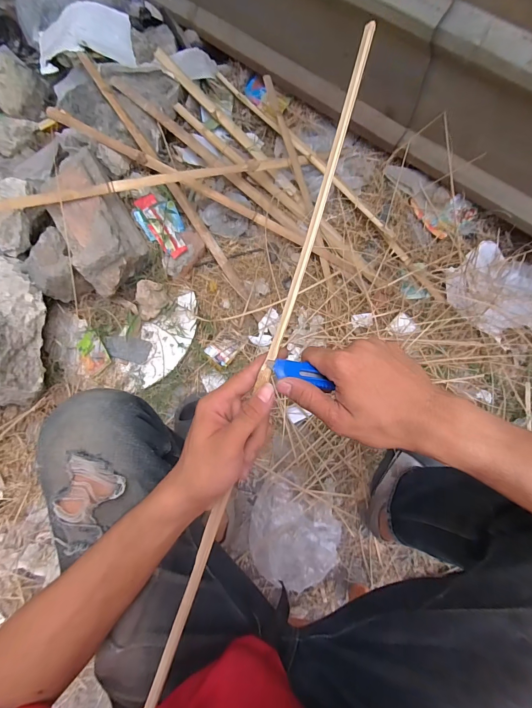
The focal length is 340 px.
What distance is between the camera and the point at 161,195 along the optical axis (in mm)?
891

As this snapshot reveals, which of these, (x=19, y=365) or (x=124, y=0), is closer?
(x=19, y=365)

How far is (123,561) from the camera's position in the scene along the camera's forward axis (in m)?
0.299

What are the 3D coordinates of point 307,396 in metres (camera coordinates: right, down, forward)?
(0.037, 0.036, 0.291)

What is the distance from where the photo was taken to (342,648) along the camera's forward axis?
0.408 metres

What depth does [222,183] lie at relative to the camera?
0.934 metres

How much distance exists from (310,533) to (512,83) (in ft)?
3.109

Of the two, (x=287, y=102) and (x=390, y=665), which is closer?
(x=390, y=665)

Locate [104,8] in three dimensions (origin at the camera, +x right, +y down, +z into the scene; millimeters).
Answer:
(-466, -999, 971)

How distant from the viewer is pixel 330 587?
2.359 feet

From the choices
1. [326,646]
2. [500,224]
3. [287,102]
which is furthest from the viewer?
[287,102]

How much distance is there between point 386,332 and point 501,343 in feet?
0.881

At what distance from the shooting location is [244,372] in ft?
1.040

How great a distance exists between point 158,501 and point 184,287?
656 mm

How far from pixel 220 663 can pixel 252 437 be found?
0.289 metres

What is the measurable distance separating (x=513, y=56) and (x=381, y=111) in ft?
1.006

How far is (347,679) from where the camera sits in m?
0.388

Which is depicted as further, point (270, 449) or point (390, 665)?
point (270, 449)

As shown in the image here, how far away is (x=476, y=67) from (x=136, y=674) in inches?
41.32

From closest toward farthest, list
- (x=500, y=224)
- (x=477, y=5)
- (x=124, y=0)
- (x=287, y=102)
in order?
(x=477, y=5)
(x=500, y=224)
(x=287, y=102)
(x=124, y=0)

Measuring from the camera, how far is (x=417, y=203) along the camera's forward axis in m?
0.870

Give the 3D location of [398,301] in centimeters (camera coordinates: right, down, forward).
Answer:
(32.8, -12.9, 81.5)

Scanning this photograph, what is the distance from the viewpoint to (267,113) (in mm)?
950
